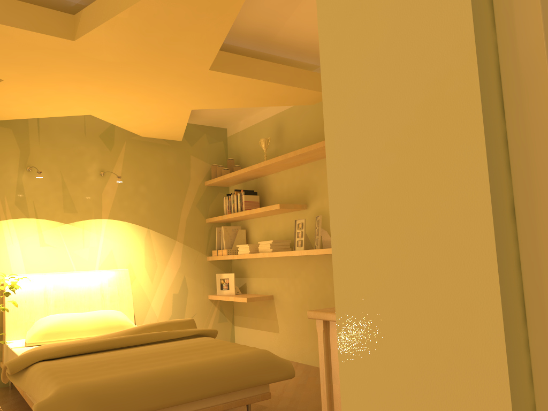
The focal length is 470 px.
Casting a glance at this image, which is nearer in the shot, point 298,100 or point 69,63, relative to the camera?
point 69,63

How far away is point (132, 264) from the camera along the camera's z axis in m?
4.53

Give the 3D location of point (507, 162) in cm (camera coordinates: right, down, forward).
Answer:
(35, -7, 72)

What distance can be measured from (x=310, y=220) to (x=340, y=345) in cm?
320

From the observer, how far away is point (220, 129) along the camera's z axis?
208 inches

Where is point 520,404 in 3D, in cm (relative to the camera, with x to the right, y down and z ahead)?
(34, 28, 66)

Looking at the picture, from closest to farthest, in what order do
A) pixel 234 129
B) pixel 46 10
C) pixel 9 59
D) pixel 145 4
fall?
pixel 145 4 → pixel 46 10 → pixel 9 59 → pixel 234 129

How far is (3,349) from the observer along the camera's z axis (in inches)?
147

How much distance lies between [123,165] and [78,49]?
78.7 inches

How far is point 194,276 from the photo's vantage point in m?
4.89

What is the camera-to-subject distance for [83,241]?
4301 mm

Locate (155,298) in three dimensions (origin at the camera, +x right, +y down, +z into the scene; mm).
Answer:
(-1151, 911, 4628)

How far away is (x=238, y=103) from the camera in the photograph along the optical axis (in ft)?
12.3

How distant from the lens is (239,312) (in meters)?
5.02

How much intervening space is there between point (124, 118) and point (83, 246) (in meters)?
1.23

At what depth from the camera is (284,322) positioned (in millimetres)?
4367

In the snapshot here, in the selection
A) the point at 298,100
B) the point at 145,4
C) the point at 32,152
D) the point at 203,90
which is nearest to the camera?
the point at 145,4

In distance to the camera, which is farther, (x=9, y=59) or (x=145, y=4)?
(x=9, y=59)

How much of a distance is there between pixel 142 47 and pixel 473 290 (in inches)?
98.3

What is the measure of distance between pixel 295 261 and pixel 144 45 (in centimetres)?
231

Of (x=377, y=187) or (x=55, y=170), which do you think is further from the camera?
(x=55, y=170)

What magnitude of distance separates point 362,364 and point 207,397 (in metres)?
1.64

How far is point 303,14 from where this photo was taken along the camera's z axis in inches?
115
